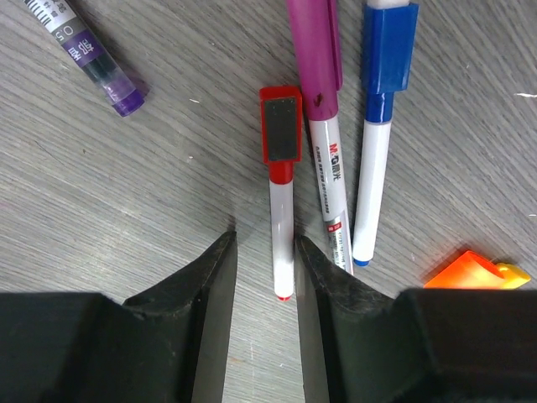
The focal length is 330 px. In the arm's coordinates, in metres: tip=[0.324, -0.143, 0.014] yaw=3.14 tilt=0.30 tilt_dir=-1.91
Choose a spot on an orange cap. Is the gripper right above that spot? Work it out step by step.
Orange cap: pixel (474, 272)
Where the gripper would land: (263, 237)
Offset right in the picture ≈ 0.100 m
Offset up in the picture ≈ -0.017 m
Picture right, in the arm's axes = (cos(yaw), sin(yaw)) = (cos(3.14), sin(3.14)) = (-1.000, 0.002)
Picture up, in the arm's axes = (-sin(yaw), cos(yaw)) = (-0.002, -1.000)
Move = offset right * picture right + offset up * picture up = 0.100 * (-1.000, 0.002) + (-0.017) * (-0.002, -1.000) = (-0.100, 0.017) m
New position = tip + move = (0.324, -0.143) + (-0.100, 0.017) = (0.224, -0.126) m
Length of the move = sqrt((-0.100)^2 + 0.017^2) = 0.101 m
Lined up (within 0.02 m)? 0.101 >= 0.02, so no
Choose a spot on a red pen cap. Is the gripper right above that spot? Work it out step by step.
Red pen cap: pixel (280, 101)
Where the gripper would land: (263, 237)
Offset right in the picture ≈ 0.004 m
Offset up in the picture ≈ 0.067 m
Picture right, in the arm's axes = (cos(yaw), sin(yaw)) = (cos(3.14), sin(3.14)) = (-1.000, 0.002)
Picture up, in the arm's axes = (-sin(yaw), cos(yaw)) = (-0.002, -1.000)
Move = offset right * picture right + offset up * picture up = 0.004 * (-1.000, 0.002) + 0.067 * (-0.002, -1.000) = (-0.004, -0.067) m
New position = tip + move = (0.324, -0.143) + (-0.004, -0.067) = (0.320, -0.210) m
Length of the move = sqrt((-0.004)^2 + (-0.067)^2) = 0.067 m
Lined up (within 0.02 m)? 0.067 >= 0.02, so no
